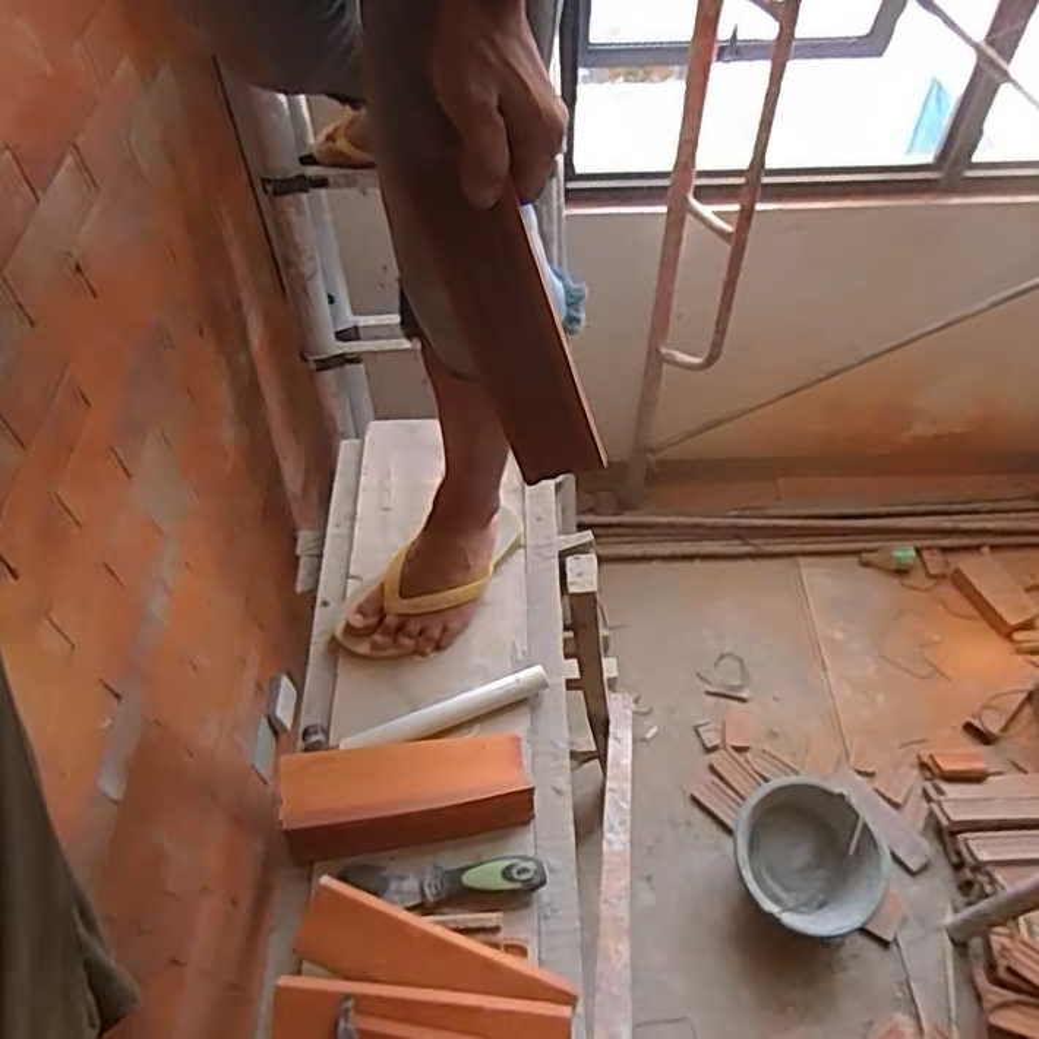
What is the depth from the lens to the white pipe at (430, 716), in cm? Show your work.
Opposite edges: (341, 749), (545, 672)
Real size across the view: about 22.2 cm
Size in the image = sqrt((545 - 341)^2 + (749 - 672)^2) = 218 px
Focal length: about 820 px
Distance from the camera = focal length * real size / size in the image = 820 * 22.2 / 218 = 83.5 cm
